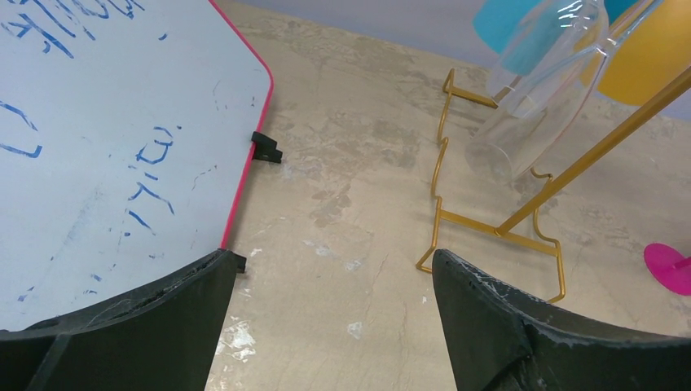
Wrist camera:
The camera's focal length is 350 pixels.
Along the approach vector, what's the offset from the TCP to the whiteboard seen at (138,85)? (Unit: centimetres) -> The fingertips would draw even with the whiteboard seen at (138,85) after a forward move of 19.3 centimetres.
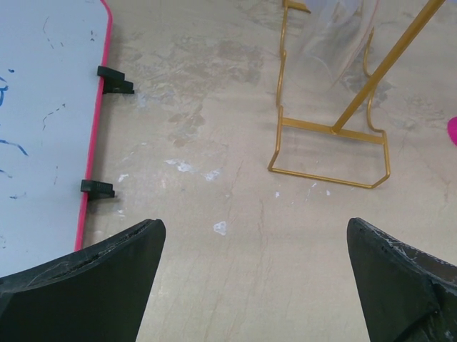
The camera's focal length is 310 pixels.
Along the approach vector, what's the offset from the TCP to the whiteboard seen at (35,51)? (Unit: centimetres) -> The fingertips would draw even with the whiteboard seen at (35,51) after a forward move of 22.5 centimetres.
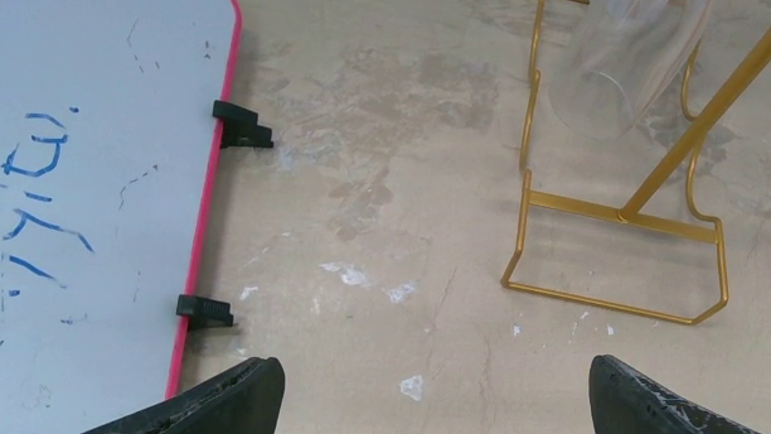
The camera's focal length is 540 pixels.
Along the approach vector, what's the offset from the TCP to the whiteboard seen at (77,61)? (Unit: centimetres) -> The fingertips would draw even with the whiteboard seen at (77,61) after a forward move of 22.5 centimetres.
